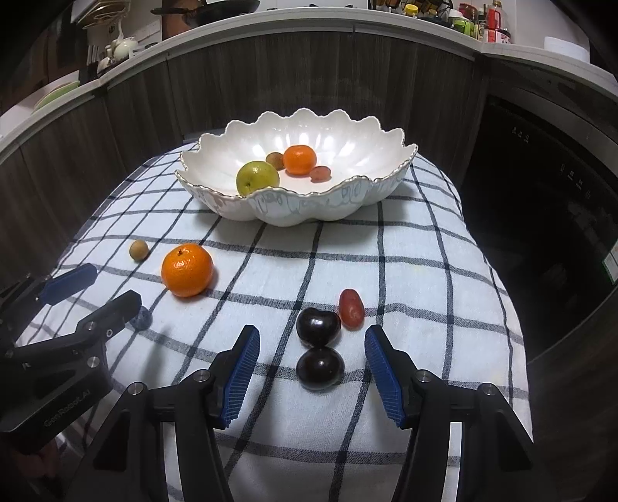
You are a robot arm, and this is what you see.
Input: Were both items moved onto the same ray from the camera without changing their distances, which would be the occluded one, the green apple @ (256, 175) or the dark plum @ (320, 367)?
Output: The green apple.
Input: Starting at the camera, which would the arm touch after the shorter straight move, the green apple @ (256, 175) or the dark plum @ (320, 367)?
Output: The dark plum.
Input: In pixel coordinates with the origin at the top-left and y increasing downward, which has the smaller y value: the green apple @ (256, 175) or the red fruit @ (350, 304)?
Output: The green apple.
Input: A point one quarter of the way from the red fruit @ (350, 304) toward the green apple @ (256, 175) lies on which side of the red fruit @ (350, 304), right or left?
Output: Left.
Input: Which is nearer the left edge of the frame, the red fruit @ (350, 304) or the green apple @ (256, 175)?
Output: The green apple.
